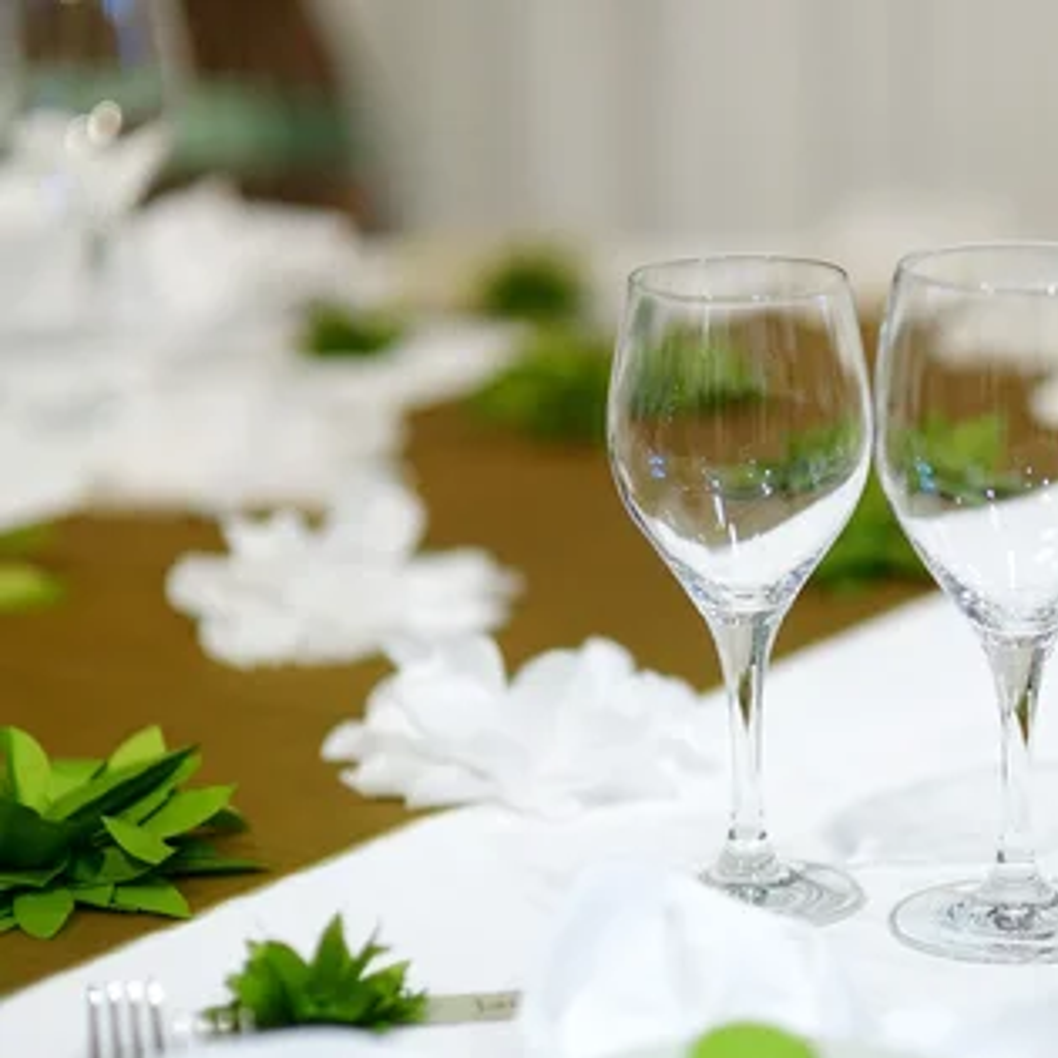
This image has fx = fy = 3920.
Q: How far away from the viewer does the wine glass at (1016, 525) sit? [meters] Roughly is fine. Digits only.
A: 1.17
